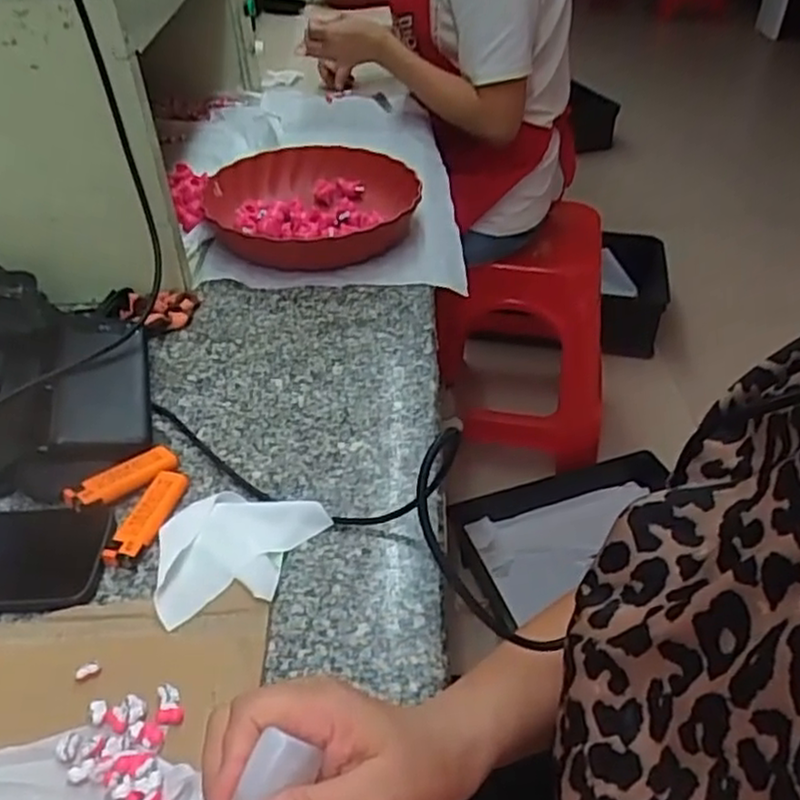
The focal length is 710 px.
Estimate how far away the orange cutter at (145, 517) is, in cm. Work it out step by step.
Opposite edges: (179, 471), (112, 565)
Physical size across the line of sight ≈ 8.2 cm
Size in the image = √((179 − 112)² + (565 − 471)²) = 115 px
Depth = focal length × physical size ÷ size in the image = 710 × 8.2 ÷ 115 = 50.6 cm
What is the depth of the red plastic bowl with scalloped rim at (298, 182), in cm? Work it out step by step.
Opposite edges: (203, 199), (421, 199)
Physical size across the line of sight ≈ 25.5 cm
Size in the image = 421 − 203 = 218 px
Depth = focal length × physical size ÷ size in the image = 710 × 25.5 ÷ 218 = 83.1 cm
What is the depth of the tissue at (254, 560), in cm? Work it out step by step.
Opposite edges: (157, 573), (331, 521)
Physical size across the line of sight ≈ 12.6 cm
Size in the image = √((331 − 157)² + (573 − 521)²) = 182 px
Depth = focal length × physical size ÷ size in the image = 710 × 12.6 ÷ 182 = 49.2 cm
